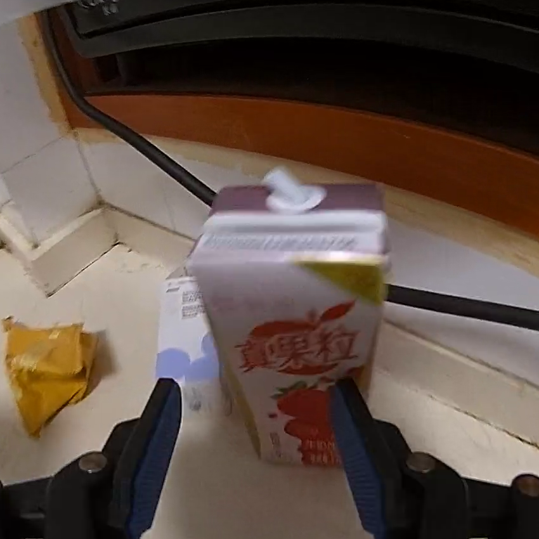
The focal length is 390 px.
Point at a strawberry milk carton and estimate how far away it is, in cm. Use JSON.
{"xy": [286, 263], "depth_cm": 9.5}
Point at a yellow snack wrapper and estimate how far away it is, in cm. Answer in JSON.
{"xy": [47, 363], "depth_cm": 20.7}
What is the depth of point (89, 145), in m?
0.292
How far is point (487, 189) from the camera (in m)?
0.113
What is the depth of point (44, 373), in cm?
20.9
